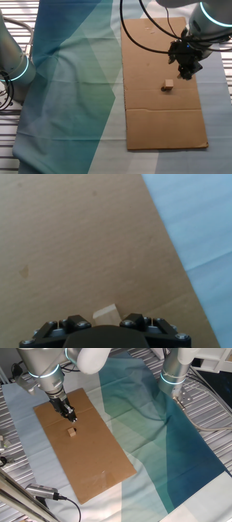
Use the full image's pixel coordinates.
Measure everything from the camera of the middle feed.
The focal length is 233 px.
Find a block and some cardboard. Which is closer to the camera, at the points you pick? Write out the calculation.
Block: pixel (107, 314), depth: about 26.5 cm
Cardboard: pixel (61, 239), depth: about 29.4 cm
Depths: 26.5 < 29.4
Answer: block
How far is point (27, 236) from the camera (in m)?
0.293
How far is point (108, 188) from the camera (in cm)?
30.0
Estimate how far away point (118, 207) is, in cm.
29.9
